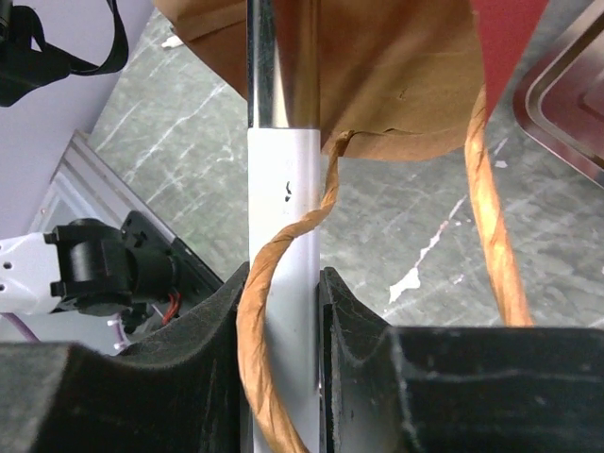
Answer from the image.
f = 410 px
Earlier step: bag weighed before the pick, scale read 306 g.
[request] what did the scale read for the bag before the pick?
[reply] 306 g
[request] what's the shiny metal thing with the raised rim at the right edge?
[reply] It looks like a metal tray.
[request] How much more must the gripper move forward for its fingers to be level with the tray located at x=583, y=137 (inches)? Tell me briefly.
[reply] 6.8 inches or so.
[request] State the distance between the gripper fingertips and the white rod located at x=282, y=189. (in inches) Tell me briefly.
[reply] About 1.7 inches.
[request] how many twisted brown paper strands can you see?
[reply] two
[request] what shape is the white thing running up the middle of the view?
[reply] It's long and straight, like a rod.
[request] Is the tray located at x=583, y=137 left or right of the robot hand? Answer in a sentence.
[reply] Pretty sure it's right.
